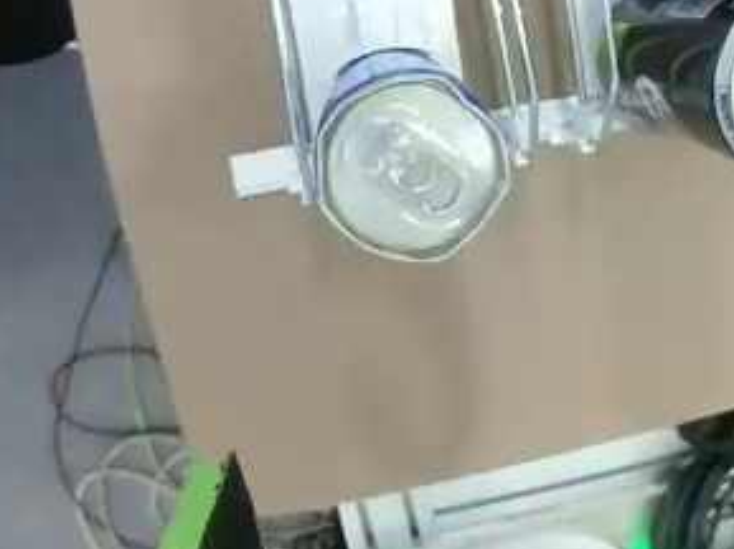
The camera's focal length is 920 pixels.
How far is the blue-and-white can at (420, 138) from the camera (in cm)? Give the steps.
Physical size ≈ 5.0 cm
Edge pixels: (335, 224), (468, 91)
Size in pixels = √((468 − 335)² + (224 − 91)²) = 188 px
Distance = focal length × physical size ÷ size in pixels = 920 × 5.0 ÷ 188 = 24.5 cm
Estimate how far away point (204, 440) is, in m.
0.411
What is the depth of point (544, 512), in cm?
59.1
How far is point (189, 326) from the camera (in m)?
0.398
